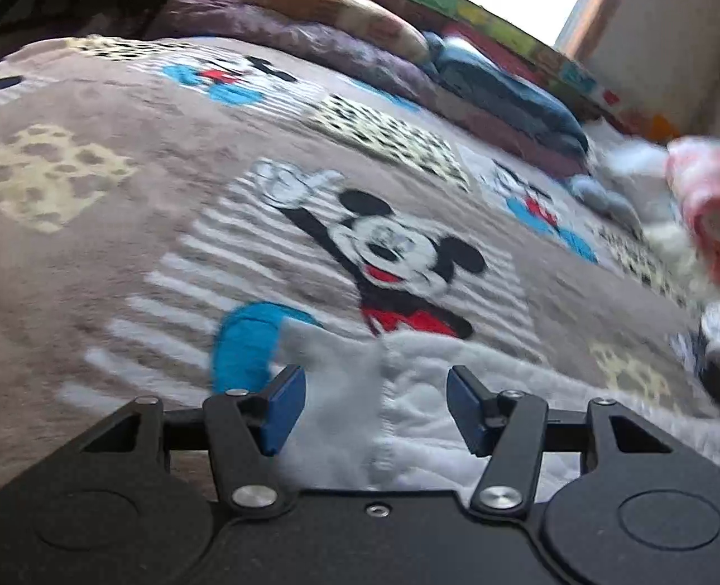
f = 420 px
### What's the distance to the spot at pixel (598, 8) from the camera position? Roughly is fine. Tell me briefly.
The estimated depth of the spot at pixel (598, 8) from the camera is 117 centimetres.

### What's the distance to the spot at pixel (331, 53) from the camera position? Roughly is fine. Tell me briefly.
The estimated depth of the spot at pixel (331, 53) from the camera is 98 centimetres.

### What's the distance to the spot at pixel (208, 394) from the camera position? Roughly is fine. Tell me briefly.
The estimated depth of the spot at pixel (208, 394) from the camera is 18 centimetres.

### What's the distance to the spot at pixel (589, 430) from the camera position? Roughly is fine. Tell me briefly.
The estimated depth of the spot at pixel (589, 430) from the camera is 8 centimetres.

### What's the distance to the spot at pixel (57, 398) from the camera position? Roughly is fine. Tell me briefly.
The estimated depth of the spot at pixel (57, 398) from the camera is 14 centimetres.

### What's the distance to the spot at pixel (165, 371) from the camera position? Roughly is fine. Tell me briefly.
The estimated depth of the spot at pixel (165, 371) from the camera is 18 centimetres.

